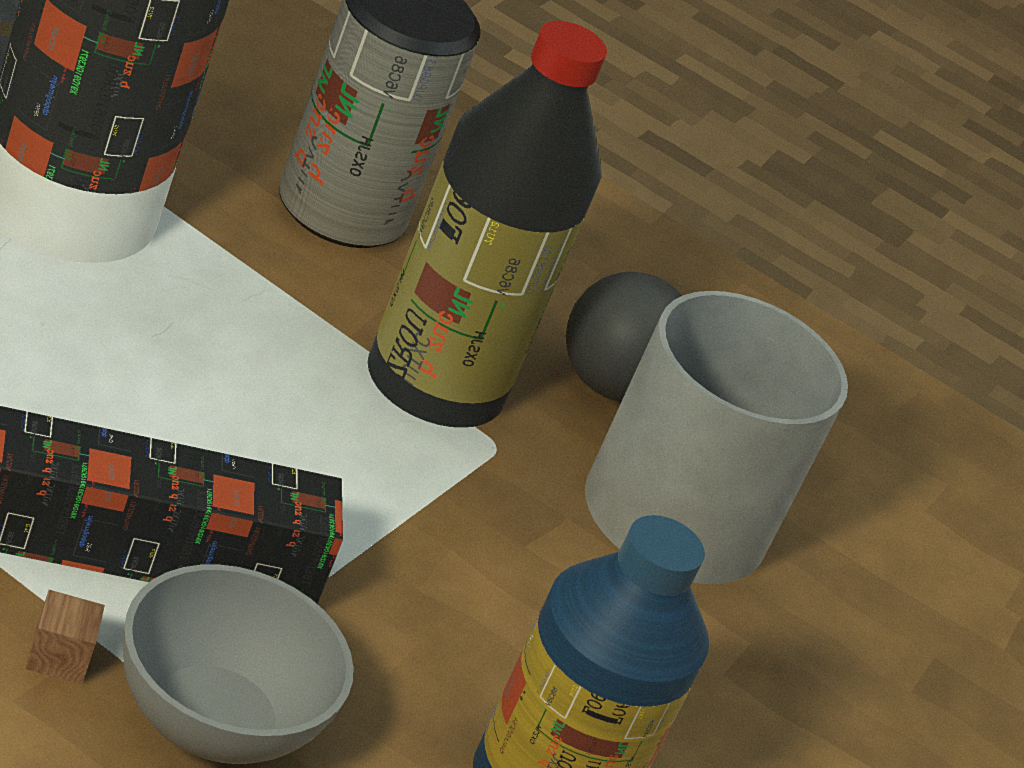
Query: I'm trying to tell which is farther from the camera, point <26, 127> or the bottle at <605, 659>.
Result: point <26, 127>
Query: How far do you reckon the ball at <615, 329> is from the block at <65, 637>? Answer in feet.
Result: 1 foot
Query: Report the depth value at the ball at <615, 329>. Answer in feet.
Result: 4 feet
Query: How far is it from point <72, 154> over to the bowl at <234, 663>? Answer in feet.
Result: 1 foot
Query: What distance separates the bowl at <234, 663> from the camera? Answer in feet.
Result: 4 feet
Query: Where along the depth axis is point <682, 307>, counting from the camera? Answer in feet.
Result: 4 feet
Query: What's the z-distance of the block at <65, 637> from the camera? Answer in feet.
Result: 4 feet
